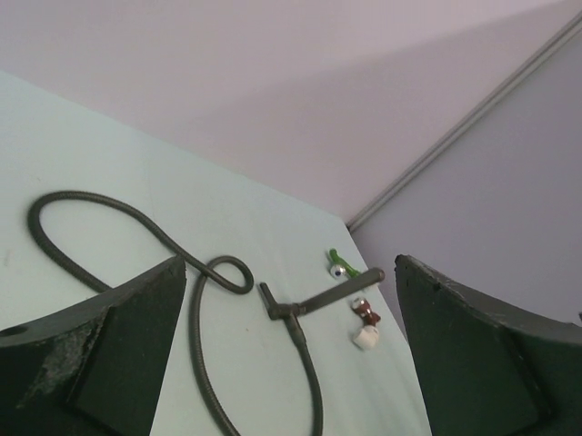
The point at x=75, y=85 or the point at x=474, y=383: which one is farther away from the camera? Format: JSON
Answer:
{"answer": "point at x=75, y=85"}
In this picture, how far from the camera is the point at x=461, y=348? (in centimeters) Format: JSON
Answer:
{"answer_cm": 8.9}
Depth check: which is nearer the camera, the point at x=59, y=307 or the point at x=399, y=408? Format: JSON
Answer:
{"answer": "point at x=59, y=307"}
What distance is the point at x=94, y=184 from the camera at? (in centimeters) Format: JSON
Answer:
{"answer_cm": 56.7}
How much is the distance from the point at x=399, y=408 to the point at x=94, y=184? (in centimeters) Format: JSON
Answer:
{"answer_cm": 70.5}
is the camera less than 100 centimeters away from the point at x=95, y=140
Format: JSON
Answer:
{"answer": true}
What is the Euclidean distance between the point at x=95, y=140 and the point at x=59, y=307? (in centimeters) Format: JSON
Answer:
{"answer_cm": 35.1}
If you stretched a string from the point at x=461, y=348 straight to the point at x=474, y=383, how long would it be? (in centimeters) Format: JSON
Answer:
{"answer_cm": 0.9}
